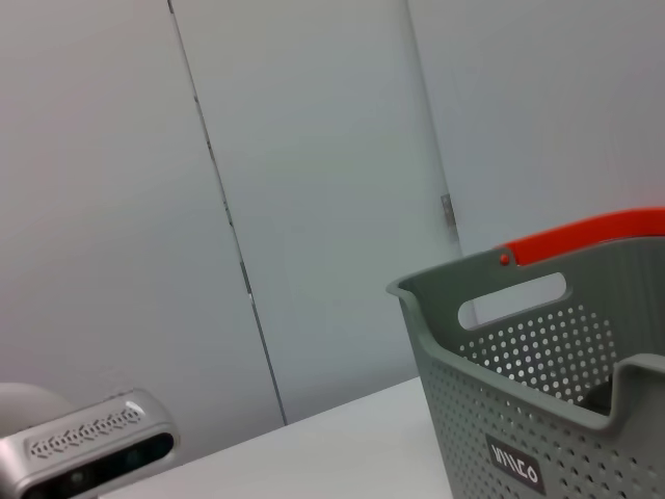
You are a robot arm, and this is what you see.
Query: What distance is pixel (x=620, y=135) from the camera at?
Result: Roughly 58.6 centimeters from the viewpoint.
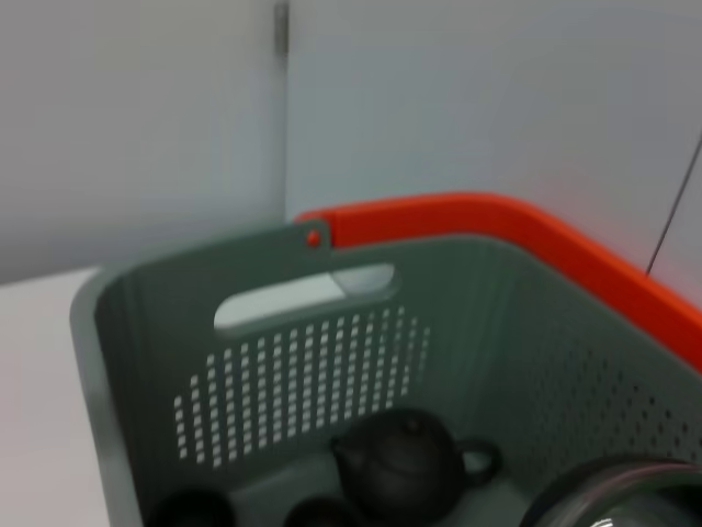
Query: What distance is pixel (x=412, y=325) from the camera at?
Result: Roughly 42.3 centimeters from the viewpoint.
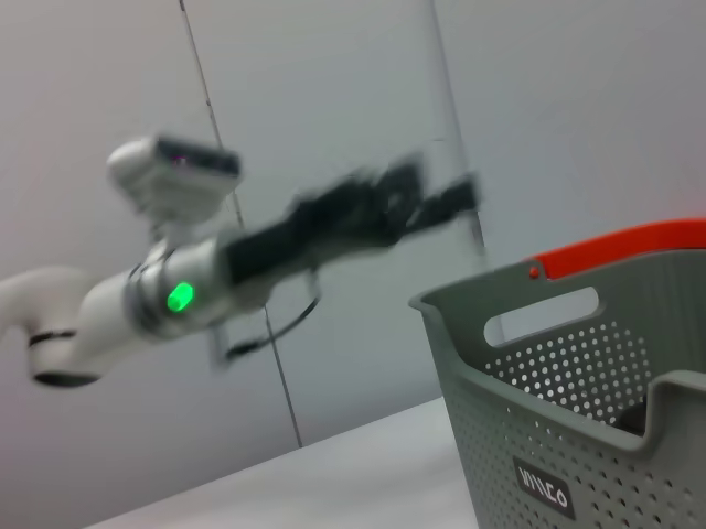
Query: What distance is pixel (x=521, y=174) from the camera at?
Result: Roughly 77.4 centimeters from the viewpoint.
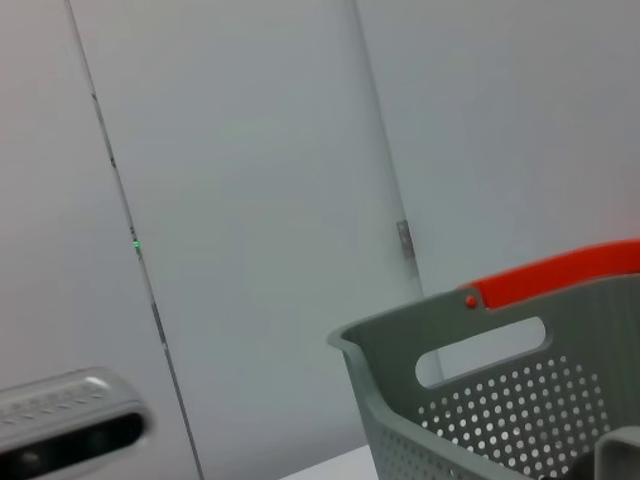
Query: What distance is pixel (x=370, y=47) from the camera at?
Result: Roughly 85.2 centimeters from the viewpoint.
